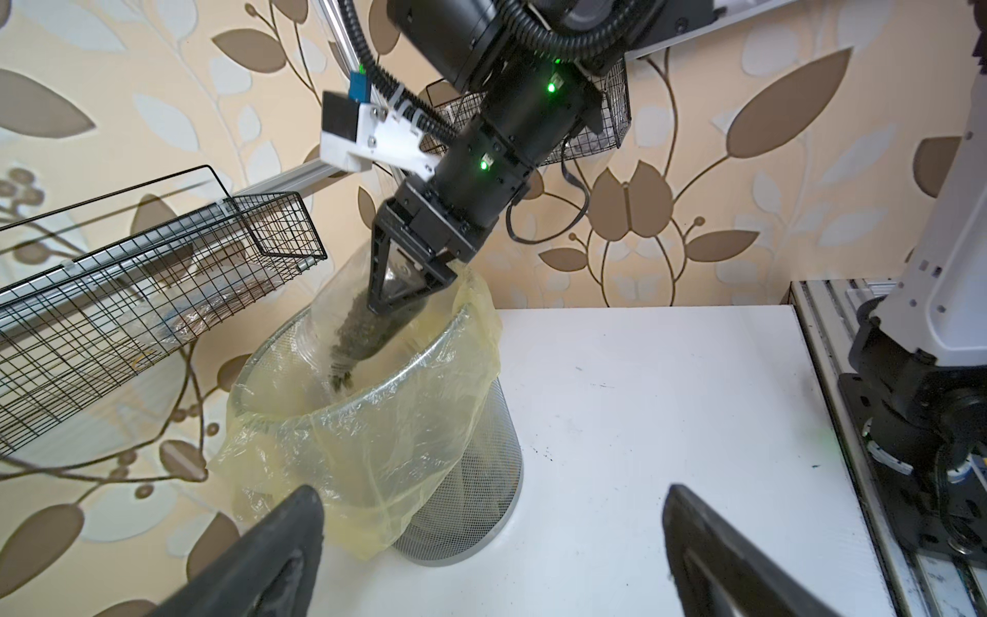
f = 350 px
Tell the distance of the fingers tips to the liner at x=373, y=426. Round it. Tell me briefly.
About 0.19 meters.
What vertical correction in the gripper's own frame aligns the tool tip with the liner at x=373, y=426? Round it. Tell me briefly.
The gripper should go 0.10 meters down.
